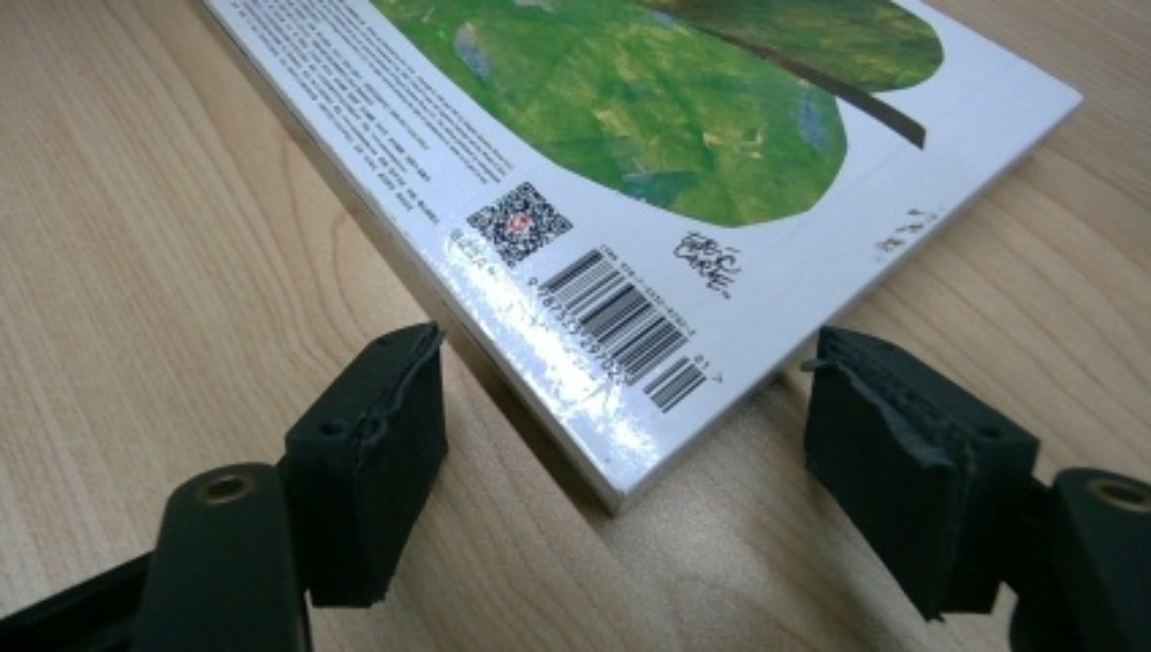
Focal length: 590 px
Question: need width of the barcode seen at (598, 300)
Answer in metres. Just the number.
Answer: 0.013

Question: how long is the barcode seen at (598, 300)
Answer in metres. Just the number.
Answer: 0.023

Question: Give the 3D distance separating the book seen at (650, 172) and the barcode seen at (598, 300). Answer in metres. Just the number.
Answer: 0.030

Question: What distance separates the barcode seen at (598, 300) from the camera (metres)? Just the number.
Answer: 0.104

